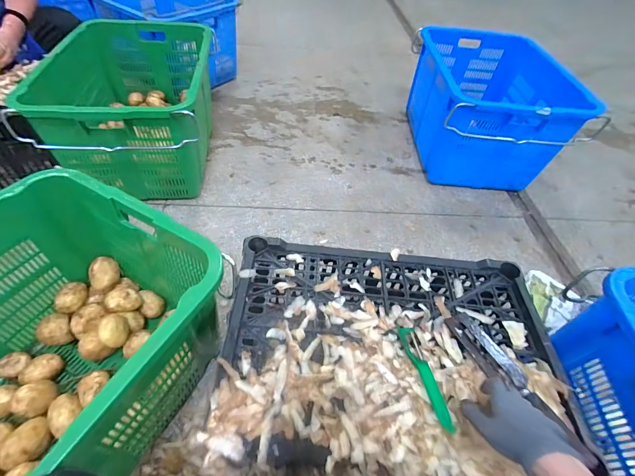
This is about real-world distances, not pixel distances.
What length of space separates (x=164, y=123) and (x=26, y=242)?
44.3cm

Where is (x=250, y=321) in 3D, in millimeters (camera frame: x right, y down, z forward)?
(-119, 145, 557)

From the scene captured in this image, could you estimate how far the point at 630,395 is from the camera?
535 millimetres

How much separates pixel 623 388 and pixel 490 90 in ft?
4.227

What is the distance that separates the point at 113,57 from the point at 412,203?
1.318m

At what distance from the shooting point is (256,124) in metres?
1.438

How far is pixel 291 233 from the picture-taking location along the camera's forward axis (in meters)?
1.044

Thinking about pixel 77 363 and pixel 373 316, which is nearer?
pixel 373 316

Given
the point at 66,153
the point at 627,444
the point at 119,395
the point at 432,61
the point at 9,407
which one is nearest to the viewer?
the point at 119,395

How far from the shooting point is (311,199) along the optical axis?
3.819 ft

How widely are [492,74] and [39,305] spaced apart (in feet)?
5.828

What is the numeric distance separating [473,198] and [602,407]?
0.760m

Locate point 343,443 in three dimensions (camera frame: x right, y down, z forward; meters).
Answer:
(0.033, 0.283, 0.449)

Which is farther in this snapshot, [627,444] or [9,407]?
[9,407]

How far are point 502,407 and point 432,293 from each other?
0.233 m

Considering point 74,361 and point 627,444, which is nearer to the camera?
point 627,444

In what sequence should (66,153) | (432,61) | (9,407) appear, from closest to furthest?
1. (9,407)
2. (66,153)
3. (432,61)

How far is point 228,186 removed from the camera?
1.169 metres

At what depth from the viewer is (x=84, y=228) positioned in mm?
716

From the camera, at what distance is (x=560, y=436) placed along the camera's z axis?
0.390 m

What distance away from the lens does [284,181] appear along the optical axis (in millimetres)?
1208

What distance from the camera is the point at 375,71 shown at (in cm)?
184.8

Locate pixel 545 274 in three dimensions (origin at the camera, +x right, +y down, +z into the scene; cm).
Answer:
(65.4, 10.5, 97.6)
